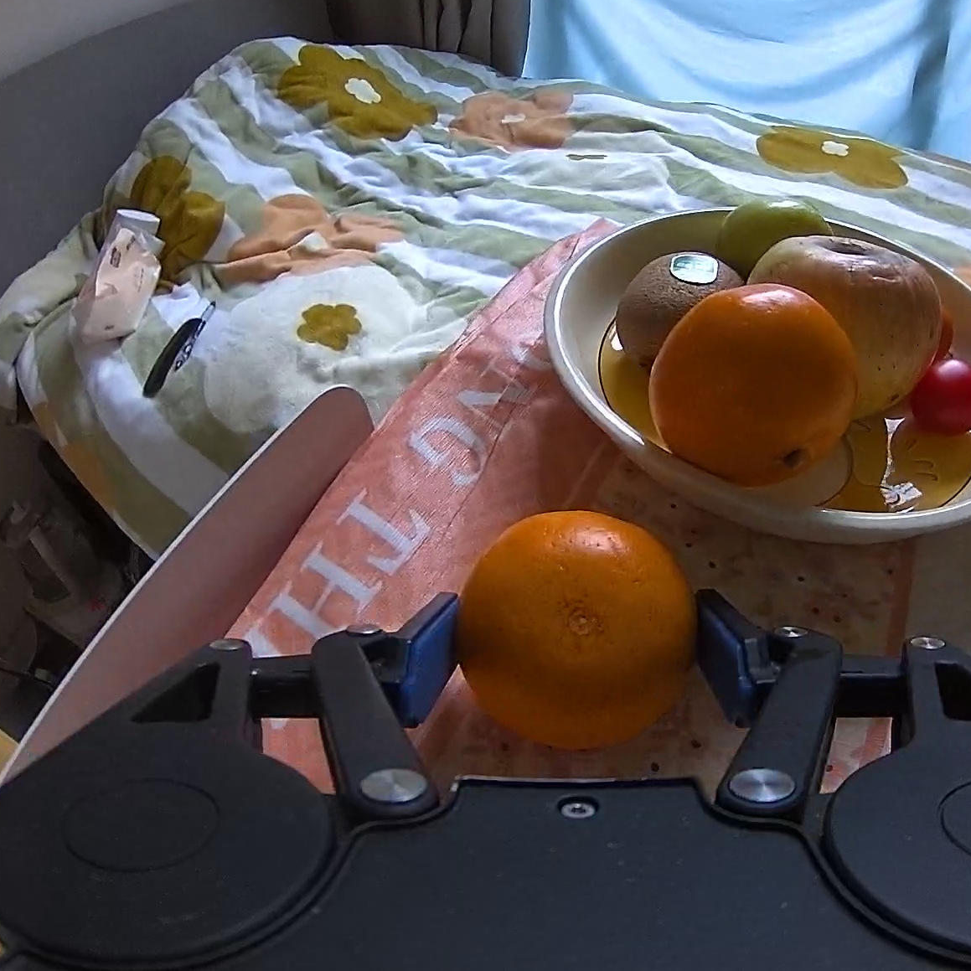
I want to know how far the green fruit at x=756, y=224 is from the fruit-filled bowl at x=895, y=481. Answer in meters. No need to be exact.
Approx. 0.12 meters.

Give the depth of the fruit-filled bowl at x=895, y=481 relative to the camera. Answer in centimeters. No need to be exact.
Approx. 20 centimeters.

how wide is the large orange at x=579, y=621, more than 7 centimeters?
No.

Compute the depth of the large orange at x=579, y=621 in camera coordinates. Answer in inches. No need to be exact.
Approx. 5 inches.

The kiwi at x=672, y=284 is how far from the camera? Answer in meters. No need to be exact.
Approx. 0.22 meters.

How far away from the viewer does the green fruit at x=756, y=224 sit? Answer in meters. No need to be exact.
Approx. 0.24 meters.

